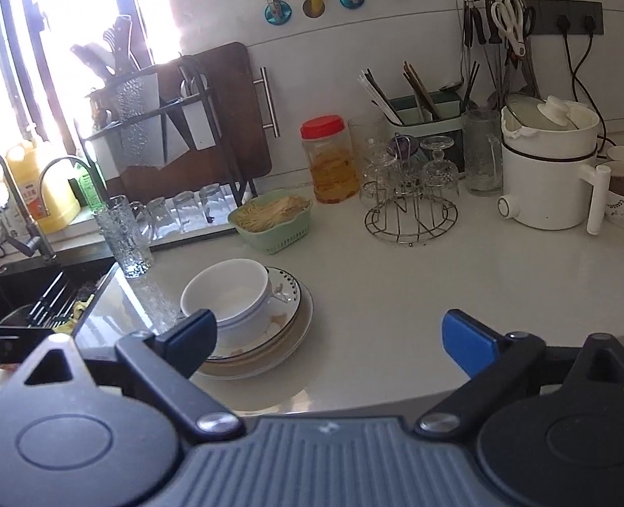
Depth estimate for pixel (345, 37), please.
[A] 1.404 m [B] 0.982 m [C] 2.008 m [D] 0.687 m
[D]
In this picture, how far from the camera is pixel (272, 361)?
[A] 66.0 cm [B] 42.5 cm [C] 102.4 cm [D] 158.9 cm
[B]
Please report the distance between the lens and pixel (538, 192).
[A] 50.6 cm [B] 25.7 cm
[A]
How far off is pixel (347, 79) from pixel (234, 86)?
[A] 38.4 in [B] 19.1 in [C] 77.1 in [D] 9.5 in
[D]
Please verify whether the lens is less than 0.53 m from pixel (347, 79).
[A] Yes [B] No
[B]
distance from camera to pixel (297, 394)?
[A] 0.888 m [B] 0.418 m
[B]
